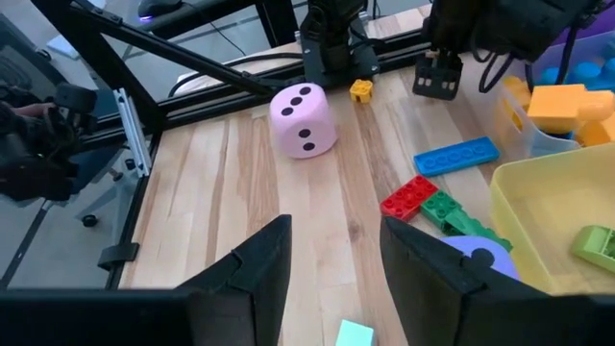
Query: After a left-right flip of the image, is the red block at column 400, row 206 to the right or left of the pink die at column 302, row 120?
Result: Left.
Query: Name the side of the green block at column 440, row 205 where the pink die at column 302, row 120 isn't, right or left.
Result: Right.
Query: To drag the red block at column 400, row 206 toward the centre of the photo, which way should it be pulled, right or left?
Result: Left.
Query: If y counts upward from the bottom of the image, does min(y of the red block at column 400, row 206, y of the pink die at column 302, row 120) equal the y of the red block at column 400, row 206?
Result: Yes.
